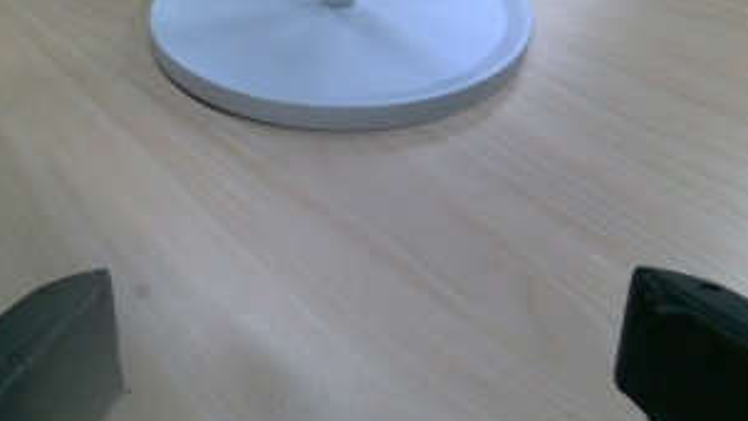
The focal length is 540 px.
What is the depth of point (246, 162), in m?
0.23
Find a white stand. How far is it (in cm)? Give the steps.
Location: (375, 50)
Endpoints: (154, 43), (526, 43)
Apparent span = 526 - 154 = 372 px
Real span: about 18.6 cm
Distance = focal length * real span / apparent span = 540 * 18.6 / 372 = 27.0 cm
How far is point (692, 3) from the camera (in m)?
0.32
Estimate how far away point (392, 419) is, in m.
0.15
